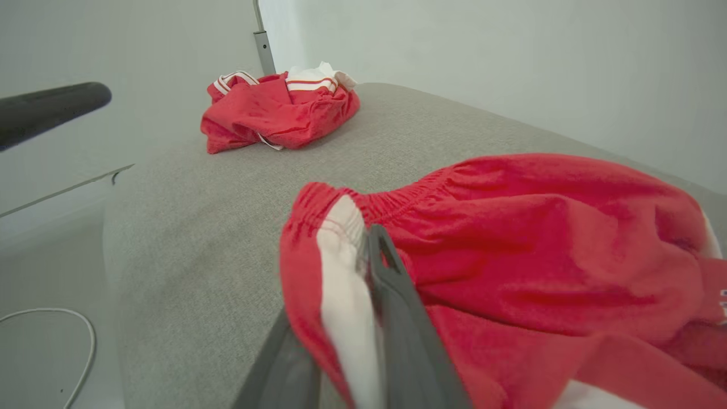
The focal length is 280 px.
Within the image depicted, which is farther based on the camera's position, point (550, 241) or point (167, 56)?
point (167, 56)

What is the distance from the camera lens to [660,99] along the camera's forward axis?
14.03 inches

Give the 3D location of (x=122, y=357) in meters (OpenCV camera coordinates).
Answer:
(-0.164, 0.089, 0.183)

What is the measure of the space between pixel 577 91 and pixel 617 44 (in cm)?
7.5

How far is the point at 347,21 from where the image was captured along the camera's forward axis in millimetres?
755

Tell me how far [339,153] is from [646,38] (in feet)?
1.43

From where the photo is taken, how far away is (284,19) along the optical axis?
3.141 ft

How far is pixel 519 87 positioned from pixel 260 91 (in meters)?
0.44

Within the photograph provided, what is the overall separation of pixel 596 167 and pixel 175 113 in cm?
110.2

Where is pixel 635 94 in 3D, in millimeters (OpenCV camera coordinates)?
(386, -188, 374)

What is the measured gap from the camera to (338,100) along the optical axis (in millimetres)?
302

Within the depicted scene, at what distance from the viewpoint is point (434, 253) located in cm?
14.0

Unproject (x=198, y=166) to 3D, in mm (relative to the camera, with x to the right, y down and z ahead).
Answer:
(-199, -72, 331)

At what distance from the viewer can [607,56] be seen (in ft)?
1.25

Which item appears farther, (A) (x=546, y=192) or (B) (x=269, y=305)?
(B) (x=269, y=305)

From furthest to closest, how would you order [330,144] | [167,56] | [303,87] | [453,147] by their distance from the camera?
[167,56] → [303,87] → [330,144] → [453,147]

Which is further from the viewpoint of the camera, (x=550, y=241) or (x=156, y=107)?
(x=156, y=107)

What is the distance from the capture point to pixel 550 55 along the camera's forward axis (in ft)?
1.43

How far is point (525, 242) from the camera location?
135 millimetres

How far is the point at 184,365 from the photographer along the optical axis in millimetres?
165

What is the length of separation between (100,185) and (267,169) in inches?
36.08

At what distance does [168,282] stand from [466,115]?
0.35 meters

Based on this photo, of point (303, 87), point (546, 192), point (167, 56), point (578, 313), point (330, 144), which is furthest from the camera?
point (167, 56)
